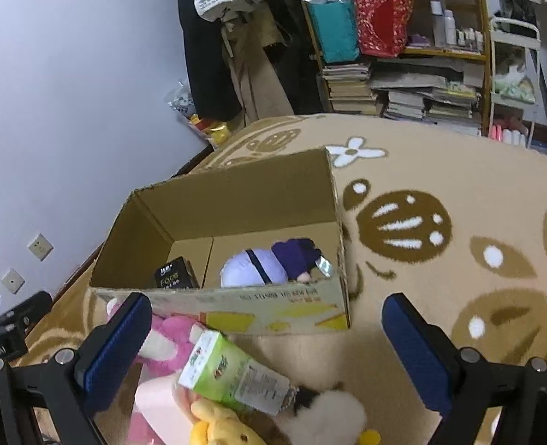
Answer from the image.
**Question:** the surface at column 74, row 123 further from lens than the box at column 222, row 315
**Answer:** yes

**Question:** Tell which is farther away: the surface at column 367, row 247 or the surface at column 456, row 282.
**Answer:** the surface at column 367, row 247

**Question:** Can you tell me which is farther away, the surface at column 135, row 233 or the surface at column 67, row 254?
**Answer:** the surface at column 67, row 254

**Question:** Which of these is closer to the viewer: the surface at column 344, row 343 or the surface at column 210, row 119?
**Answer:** the surface at column 344, row 343

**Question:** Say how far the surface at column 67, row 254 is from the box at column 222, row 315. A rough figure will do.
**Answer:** 111cm

